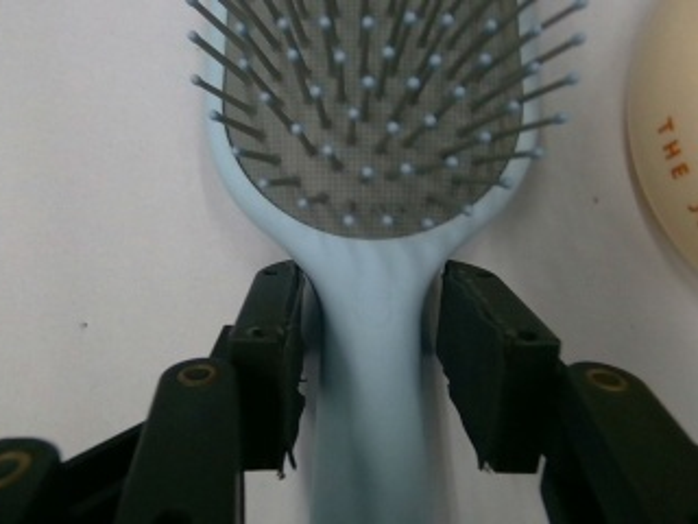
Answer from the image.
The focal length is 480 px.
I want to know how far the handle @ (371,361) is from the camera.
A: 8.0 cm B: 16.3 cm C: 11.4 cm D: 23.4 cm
A: 8.0 cm

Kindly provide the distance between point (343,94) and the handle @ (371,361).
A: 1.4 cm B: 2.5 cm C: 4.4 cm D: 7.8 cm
C: 4.4 cm

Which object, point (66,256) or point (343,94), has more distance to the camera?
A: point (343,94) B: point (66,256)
B: point (66,256)

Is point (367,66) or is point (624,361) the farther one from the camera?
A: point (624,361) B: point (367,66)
A: point (624,361)

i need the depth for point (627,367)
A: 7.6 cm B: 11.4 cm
B: 11.4 cm

